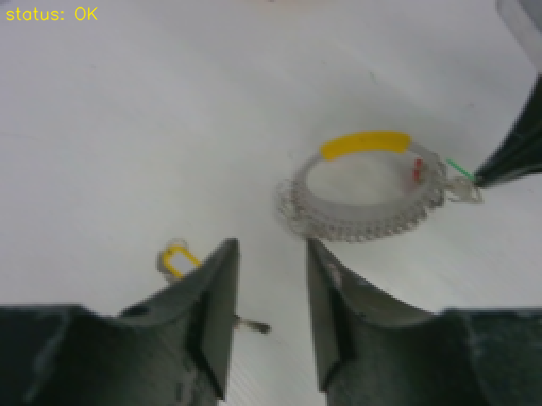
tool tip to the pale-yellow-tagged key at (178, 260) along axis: 7.0cm
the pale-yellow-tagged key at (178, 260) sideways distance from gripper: left 8.5cm
